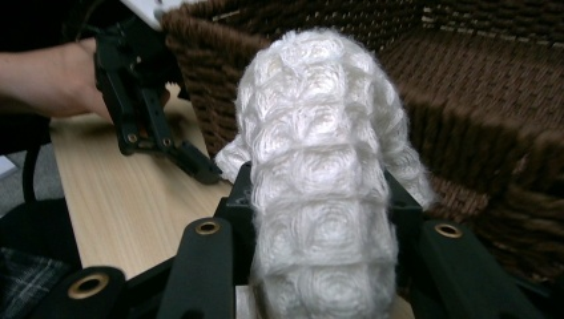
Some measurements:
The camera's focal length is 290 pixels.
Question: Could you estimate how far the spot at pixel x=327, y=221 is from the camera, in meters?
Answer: Somewhere near 0.061 m.

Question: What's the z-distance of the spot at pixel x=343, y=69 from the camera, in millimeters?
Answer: Roughly 73 mm.

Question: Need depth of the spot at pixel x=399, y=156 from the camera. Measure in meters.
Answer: 0.086 m from the camera.

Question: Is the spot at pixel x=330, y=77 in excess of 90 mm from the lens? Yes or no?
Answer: no

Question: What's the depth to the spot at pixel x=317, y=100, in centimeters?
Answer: It's about 7.2 cm away.

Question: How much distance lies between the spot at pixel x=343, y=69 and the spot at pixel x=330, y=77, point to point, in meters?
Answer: They're about 0.004 m apart.

